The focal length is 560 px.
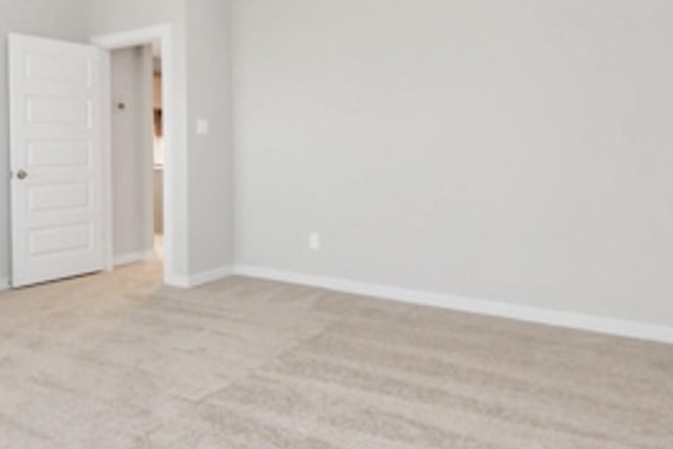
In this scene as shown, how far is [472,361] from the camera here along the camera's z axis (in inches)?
121

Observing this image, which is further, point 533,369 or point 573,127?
point 573,127

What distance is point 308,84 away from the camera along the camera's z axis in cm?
440

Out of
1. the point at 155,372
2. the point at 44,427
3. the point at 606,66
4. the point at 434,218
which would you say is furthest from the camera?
the point at 434,218

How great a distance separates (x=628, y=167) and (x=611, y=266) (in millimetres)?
583

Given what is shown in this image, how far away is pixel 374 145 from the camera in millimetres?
4196

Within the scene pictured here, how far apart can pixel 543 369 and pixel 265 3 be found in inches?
133

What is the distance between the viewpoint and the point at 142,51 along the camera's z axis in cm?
531

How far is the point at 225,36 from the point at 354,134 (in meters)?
1.49

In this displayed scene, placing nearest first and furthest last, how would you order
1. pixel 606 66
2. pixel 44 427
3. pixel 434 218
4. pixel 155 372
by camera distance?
pixel 44 427, pixel 155 372, pixel 606 66, pixel 434 218

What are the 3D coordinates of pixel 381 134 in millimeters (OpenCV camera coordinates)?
(297, -694, 4154)

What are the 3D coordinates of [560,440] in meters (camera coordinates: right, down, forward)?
(0.80, 0.77, 2.31)

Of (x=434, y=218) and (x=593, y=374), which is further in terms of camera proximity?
(x=434, y=218)

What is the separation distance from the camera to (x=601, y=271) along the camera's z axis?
3583 millimetres

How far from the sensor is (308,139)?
446 centimetres

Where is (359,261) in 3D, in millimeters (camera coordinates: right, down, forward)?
(127, 237, 4375)

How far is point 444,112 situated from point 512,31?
66 cm

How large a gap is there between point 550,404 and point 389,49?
8.36 feet

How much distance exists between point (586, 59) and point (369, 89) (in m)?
1.43

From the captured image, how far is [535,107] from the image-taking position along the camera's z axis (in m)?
3.62

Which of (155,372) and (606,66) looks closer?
(155,372)

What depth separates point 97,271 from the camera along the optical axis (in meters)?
4.90

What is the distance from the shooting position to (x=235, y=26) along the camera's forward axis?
4.66 metres
